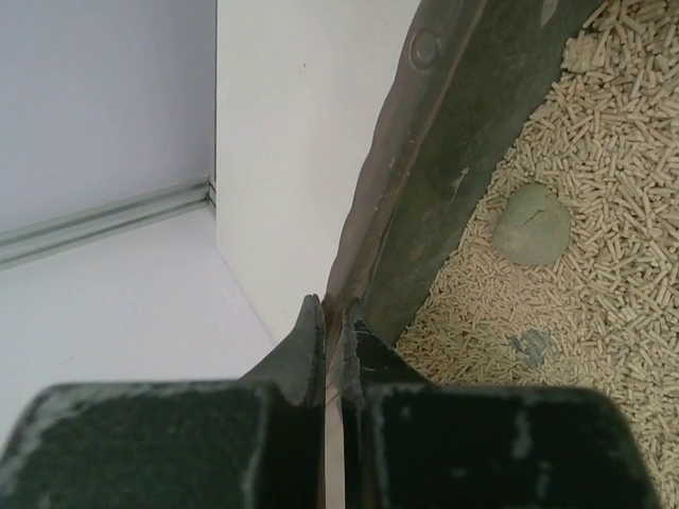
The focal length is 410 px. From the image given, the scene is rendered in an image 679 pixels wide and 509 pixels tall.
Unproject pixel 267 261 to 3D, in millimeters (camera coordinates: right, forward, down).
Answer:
(-78, 434, 6)

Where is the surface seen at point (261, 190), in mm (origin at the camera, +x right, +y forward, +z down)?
(-75, 381, -60)

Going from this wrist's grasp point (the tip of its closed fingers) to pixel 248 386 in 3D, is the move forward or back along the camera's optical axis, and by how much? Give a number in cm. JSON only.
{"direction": "back", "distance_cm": 11.5}

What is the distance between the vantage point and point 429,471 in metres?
0.030

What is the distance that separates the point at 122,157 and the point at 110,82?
0.099 m

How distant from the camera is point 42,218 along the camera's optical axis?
0.486 m

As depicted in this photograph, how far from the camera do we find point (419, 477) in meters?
0.030

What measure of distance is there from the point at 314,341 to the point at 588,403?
0.072 meters

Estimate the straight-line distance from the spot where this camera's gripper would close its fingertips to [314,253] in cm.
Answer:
19.4

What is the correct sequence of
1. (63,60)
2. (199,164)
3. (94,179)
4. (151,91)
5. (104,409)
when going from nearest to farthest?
(104,409) < (63,60) < (151,91) < (94,179) < (199,164)

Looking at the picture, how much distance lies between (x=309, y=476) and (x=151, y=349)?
0.474m

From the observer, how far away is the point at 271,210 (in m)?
0.379

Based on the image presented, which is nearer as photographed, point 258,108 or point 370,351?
point 370,351

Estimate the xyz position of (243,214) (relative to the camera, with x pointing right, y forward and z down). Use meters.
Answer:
(-0.107, 0.444, -0.044)

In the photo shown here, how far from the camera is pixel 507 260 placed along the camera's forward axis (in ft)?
0.616

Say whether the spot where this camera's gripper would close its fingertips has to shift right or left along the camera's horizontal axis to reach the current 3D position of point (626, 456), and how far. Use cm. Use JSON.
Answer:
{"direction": "right", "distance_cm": 2.4}

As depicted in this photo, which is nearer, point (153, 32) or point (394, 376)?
point (394, 376)

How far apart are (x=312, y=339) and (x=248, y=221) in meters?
0.352

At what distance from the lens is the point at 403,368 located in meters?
0.084

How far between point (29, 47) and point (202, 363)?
0.349 meters

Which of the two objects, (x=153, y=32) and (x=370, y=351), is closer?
(x=370, y=351)

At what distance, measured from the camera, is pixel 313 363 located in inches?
3.43

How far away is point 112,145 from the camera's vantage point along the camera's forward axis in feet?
1.540

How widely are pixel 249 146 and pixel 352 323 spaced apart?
29.4 cm

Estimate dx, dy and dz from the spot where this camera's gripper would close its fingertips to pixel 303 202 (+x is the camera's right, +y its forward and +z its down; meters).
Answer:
(-0.028, 0.175, -0.060)

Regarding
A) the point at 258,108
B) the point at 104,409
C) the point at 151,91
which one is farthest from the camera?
the point at 151,91

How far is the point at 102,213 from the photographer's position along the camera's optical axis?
530mm
